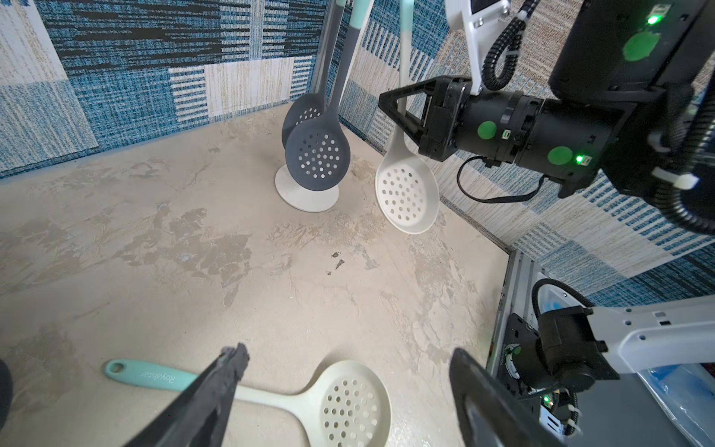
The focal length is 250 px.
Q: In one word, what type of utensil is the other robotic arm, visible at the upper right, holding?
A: Skimmer
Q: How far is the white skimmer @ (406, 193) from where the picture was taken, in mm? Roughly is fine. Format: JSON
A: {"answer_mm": 319}
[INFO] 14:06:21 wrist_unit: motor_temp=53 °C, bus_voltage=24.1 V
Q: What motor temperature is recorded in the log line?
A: The recorded motor temperature is 53 °C.
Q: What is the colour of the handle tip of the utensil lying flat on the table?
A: Mint green
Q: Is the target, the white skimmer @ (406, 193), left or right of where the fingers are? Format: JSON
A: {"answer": "right"}
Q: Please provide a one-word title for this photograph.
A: Robotics
